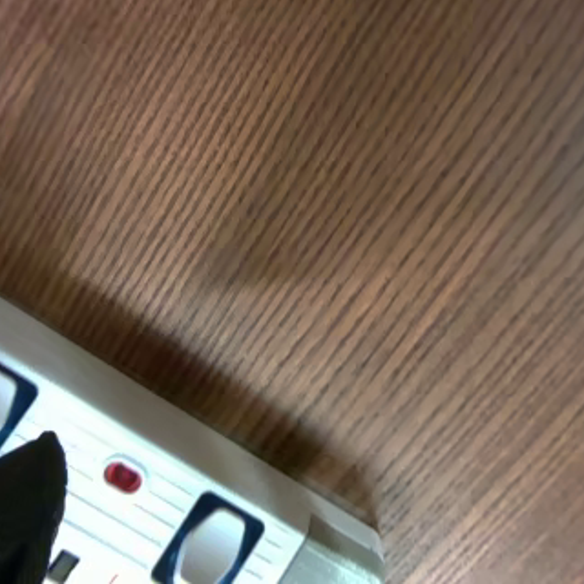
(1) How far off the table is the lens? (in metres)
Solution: 0.131
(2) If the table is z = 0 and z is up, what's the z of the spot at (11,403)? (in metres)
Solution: 0.022
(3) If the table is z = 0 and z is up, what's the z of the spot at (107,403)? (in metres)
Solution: 0.016
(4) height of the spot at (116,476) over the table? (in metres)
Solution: 0.021
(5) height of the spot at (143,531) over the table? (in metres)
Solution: 0.023
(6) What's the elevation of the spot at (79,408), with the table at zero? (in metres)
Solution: 0.019
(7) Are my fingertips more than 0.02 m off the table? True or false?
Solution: True
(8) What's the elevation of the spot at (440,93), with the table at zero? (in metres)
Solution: 0.000
